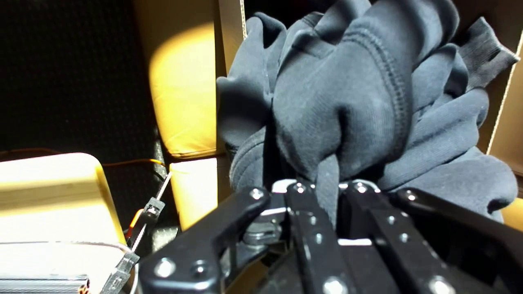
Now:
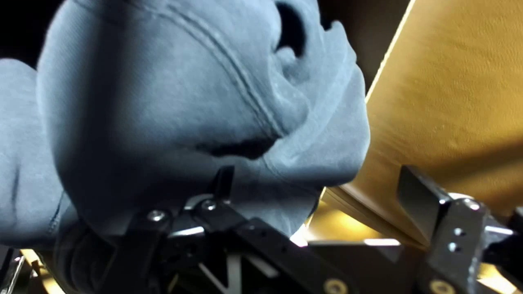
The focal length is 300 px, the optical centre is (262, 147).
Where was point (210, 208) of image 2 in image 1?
on the gripper
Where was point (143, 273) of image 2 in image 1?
on the gripper
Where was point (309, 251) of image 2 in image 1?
on the gripper
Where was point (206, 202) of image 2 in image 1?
on the gripper
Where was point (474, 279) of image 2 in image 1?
on the gripper
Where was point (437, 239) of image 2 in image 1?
on the gripper
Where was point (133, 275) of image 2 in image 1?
on the gripper
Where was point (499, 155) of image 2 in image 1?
out of view
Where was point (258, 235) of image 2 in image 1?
on the gripper
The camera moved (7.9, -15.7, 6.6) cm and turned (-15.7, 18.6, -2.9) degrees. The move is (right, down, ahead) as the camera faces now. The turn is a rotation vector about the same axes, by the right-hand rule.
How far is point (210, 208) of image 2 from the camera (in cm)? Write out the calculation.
Match in image 1: it moves with the camera, so can't triangulate
Estimated depth ≈ 11.4 cm
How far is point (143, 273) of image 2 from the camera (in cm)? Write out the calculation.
Match in image 1: it moves with the camera, so can't triangulate
Estimated depth ≈ 8.1 cm
